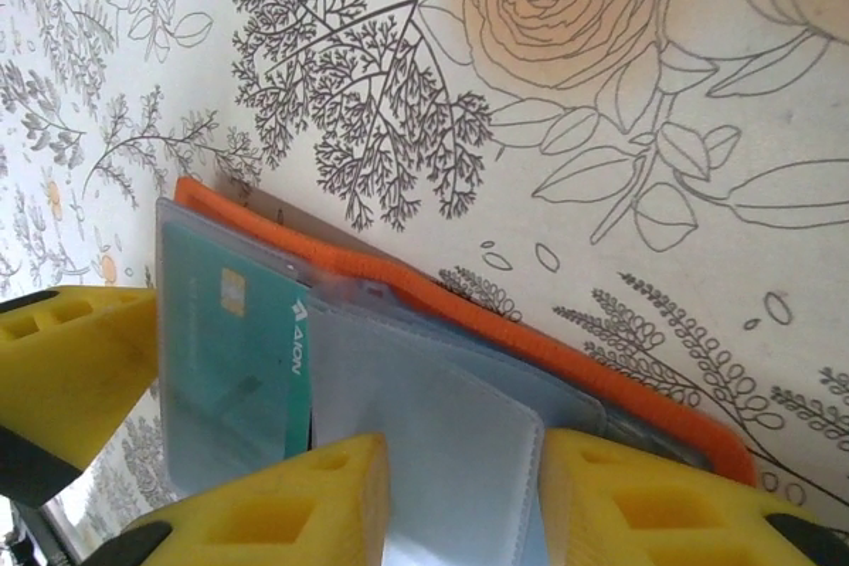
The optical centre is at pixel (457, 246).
- Find the displacement vector from the gripper fingertips to the orange leather, in cm, with components along the camera axes, x right, y down, z forward.
= 3.3, -0.9, -1.1
- Estimate where the blue credit card is relative to the camera in 3D, returning x, y, z in cm with axes x right, y down, z forward.
= -5.3, 1.7, 13.2
